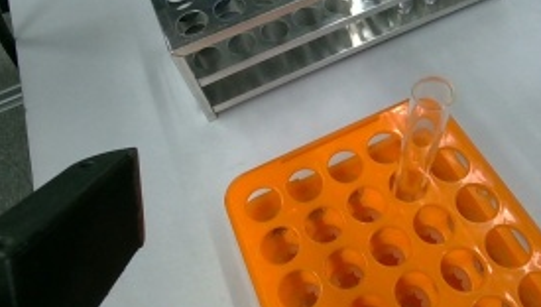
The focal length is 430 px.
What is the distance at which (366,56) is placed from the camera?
1.002 ft

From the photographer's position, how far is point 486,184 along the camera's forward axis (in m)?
0.194

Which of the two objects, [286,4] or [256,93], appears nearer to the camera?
[286,4]

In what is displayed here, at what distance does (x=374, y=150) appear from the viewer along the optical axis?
0.218m

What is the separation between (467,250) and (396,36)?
180mm

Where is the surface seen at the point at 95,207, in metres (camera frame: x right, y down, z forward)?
(-0.031, 0.009, 0.078)

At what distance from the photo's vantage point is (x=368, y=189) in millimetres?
206

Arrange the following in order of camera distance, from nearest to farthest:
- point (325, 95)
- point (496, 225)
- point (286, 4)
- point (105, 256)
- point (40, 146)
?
1. point (105, 256)
2. point (496, 225)
3. point (286, 4)
4. point (325, 95)
5. point (40, 146)

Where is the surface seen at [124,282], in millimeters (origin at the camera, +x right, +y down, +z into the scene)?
(-84, 74, 259)

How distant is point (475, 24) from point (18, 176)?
1180mm

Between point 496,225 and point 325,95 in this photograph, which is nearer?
point 496,225

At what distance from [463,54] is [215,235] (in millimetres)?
209

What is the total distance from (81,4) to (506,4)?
358 mm

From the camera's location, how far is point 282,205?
0.689ft

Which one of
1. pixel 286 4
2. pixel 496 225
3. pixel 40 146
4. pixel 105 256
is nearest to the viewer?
pixel 105 256

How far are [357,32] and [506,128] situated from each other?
0.388ft

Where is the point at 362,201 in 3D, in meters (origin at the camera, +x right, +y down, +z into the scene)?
(0.046, 0.023, 0.208)

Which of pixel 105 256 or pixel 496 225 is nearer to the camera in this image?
pixel 105 256

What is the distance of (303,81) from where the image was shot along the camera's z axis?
0.999 ft

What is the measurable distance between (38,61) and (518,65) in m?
0.371

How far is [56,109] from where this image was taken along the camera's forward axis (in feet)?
1.095

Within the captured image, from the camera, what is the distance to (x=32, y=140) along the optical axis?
0.323 meters

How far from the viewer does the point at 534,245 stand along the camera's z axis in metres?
0.178
